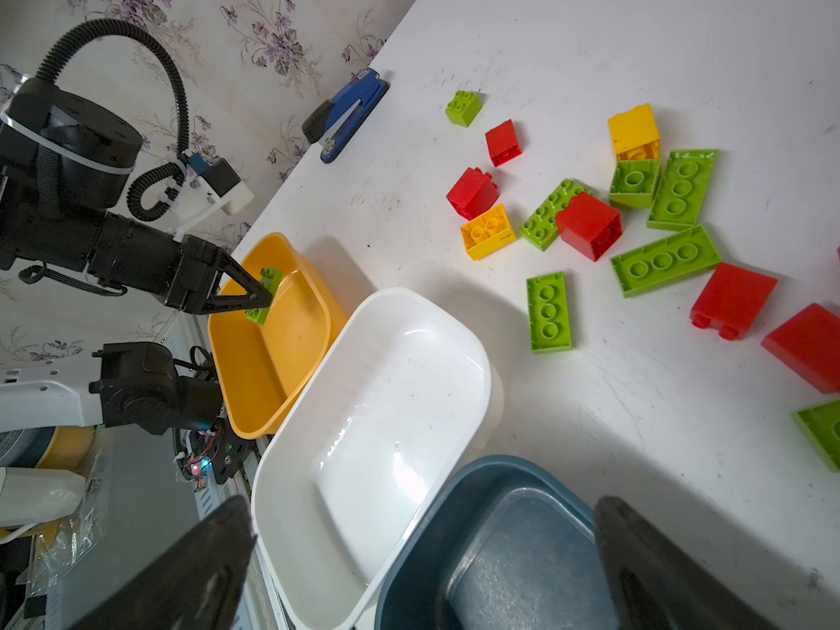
### how far from the red lego @ (x=736, y=292) are the gripper tips right now
Roughly is fine.
about 26 cm

### How far must the arm move sideways so the gripper is aligned with the long green brick @ (x=684, y=254)? Roughly is fine.
right: 20 cm

### how far away is the long green brick @ (x=684, y=254) from the camera in this shot
Roughly is fine.
about 26 cm

